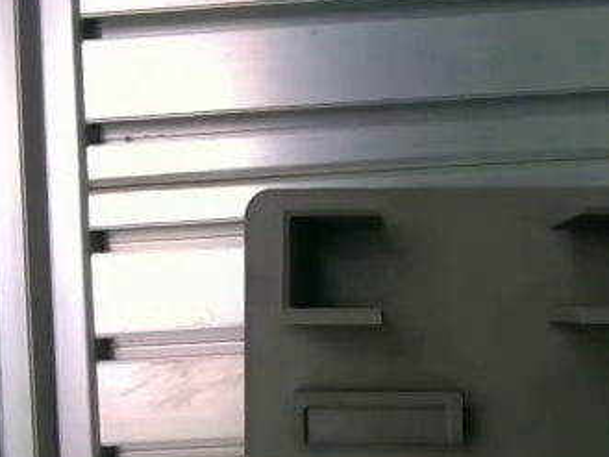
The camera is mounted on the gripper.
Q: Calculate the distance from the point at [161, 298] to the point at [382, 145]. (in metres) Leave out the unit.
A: 0.098
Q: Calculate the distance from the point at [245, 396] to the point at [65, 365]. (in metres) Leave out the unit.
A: 0.069
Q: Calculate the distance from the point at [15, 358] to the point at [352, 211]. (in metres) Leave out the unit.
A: 0.141
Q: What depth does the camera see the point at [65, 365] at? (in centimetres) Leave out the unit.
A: 27.1
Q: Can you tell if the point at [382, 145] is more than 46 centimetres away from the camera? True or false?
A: false
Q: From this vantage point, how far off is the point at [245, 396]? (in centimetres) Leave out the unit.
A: 25.9
